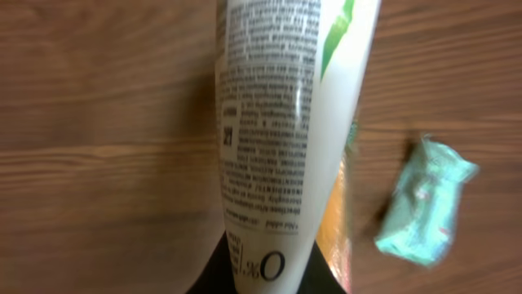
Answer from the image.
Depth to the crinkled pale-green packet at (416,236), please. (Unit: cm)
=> 25.7 centimetres
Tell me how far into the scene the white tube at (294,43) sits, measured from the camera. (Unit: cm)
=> 5.6 centimetres
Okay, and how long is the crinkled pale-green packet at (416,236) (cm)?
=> 12.0 centimetres
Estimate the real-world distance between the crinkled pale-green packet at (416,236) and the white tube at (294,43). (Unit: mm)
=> 270 millimetres
